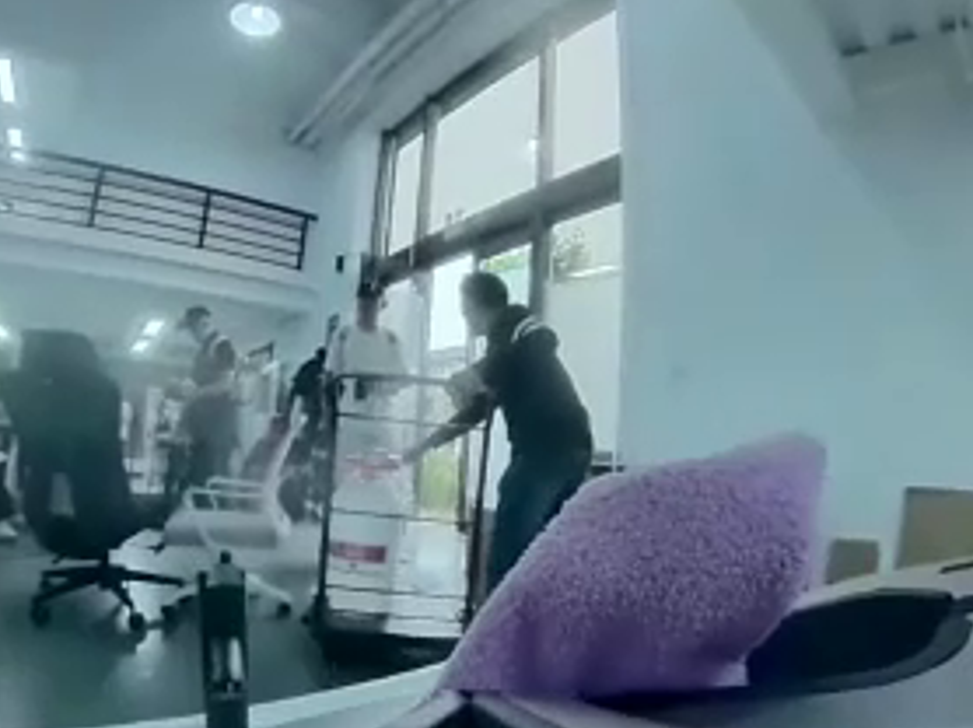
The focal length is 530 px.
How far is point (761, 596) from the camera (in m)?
0.089
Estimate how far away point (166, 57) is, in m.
4.466
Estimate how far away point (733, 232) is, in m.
2.332
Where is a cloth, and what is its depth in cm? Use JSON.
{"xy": [649, 568], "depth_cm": 9.4}
